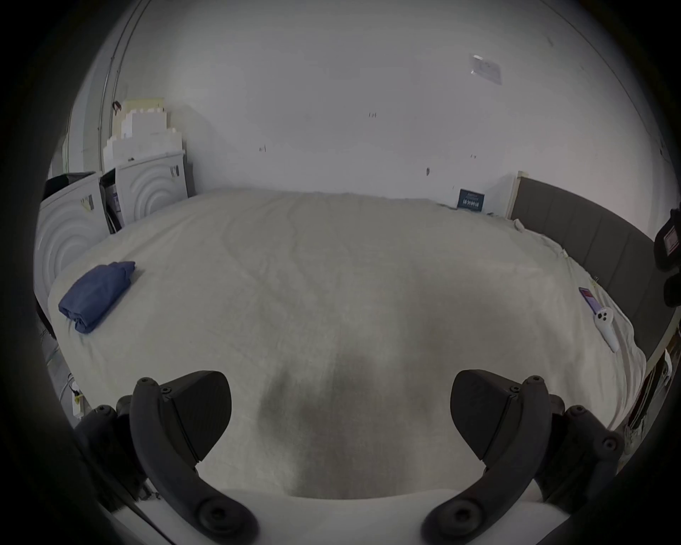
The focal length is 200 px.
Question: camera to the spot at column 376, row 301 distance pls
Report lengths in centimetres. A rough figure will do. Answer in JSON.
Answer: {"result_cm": 30}

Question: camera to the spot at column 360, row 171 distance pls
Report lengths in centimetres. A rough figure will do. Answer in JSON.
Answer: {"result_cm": 103}

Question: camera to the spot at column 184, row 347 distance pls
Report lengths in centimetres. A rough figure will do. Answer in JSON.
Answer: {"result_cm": 19}

